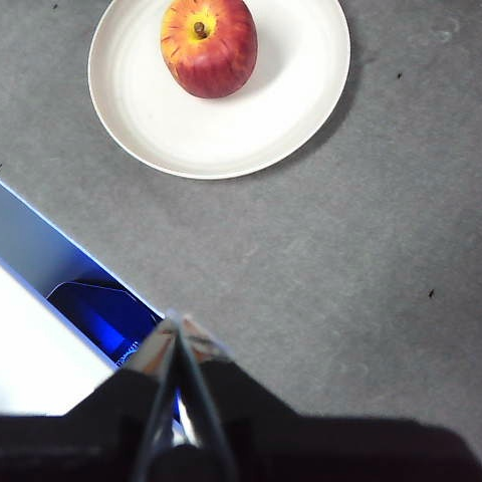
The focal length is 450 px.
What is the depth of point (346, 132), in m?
0.343
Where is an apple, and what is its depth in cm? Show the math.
Location: (210, 45)
Edge pixels: (161, 49), (257, 49)
Apparent size = 257 - 161 = 96 px
True size ≈ 6.8 cm
Distance = focal length * true size / apparent size = 450 * 6.8 / 96 = 31.9 cm
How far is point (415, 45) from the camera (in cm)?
34.7
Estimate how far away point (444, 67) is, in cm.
33.9
